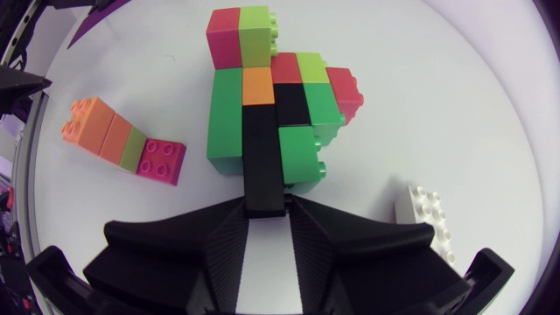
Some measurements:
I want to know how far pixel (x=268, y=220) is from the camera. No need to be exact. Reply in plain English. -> Pixel (x=268, y=220) sits about 123 mm away.
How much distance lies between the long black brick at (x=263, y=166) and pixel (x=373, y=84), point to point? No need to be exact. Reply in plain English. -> I'd say 132 mm.
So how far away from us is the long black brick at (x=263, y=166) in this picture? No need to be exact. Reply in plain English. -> The depth is 112 mm.
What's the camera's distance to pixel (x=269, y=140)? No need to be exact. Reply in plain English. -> Approximately 118 mm.
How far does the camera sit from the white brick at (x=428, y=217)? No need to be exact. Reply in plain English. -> Looks like 89 mm.
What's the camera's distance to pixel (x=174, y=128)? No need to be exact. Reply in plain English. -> I'd estimate 151 mm.
